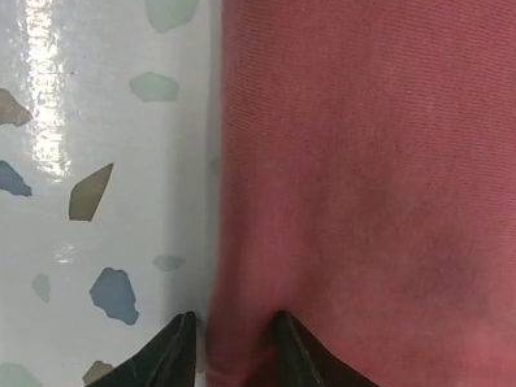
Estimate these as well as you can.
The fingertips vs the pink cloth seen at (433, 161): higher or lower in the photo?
Lower.
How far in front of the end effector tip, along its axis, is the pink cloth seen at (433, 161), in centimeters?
2.3 cm.
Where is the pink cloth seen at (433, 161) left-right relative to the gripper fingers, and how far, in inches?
Right: 2.0 in.
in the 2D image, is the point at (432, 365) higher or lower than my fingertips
Lower.
